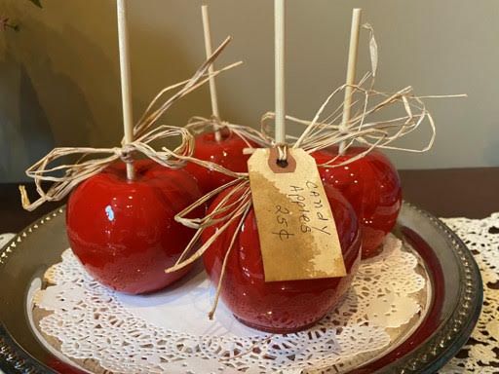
3D dist the white wooden stick at <351, 72> to the kraft paper price tag at <293, 218> ... 110 mm
the spot at <417, 261> z-depth ... 537 mm
est. distance the red candy apple at <287, 293> to the natural fiber raffia tie at <123, 153> ... 115 mm
depth to the kraft paper price tag ... 443 mm
camera-to-white wooden stick at <351, 72> distance ... 513 mm
the red candy apple at <287, 293> depth from viewpoint ... 446 mm
